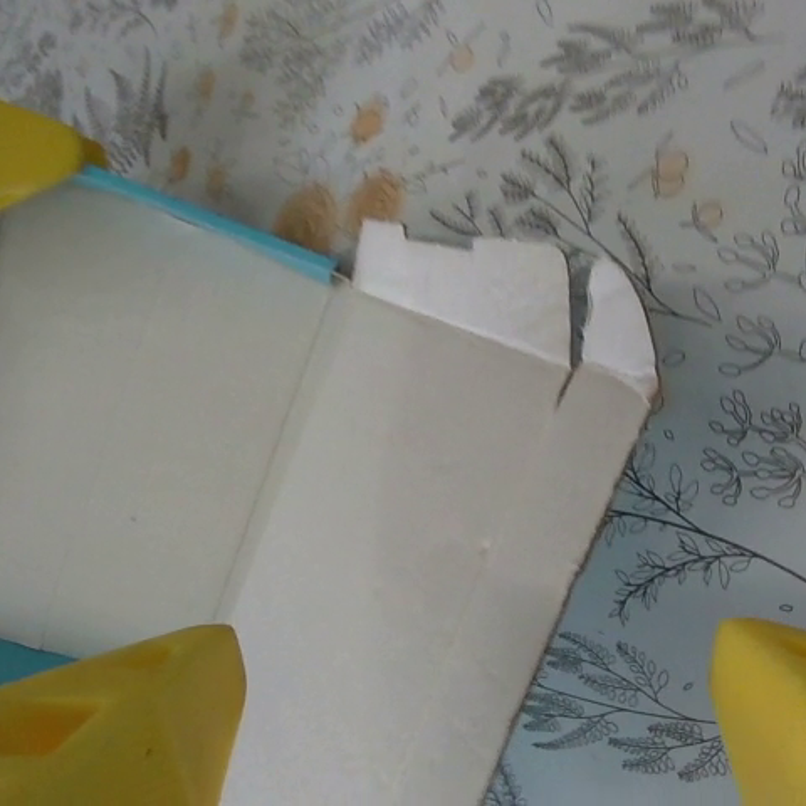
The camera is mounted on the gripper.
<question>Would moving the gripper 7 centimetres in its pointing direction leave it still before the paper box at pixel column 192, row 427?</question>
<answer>yes</answer>
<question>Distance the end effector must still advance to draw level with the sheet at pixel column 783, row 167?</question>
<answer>Looks like 11.5 centimetres.</answer>
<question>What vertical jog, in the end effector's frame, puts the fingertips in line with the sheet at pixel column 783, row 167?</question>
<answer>In the gripper frame, the vertical correction needed to align with the sheet at pixel column 783, row 167 is 5.5 centimetres up.</answer>
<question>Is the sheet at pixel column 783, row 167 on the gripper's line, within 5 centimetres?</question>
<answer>no</answer>
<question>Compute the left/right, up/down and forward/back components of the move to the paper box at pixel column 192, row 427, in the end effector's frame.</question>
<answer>Move 11.0 centimetres left, 4.7 centimetres down and 16.3 centimetres forward.</answer>
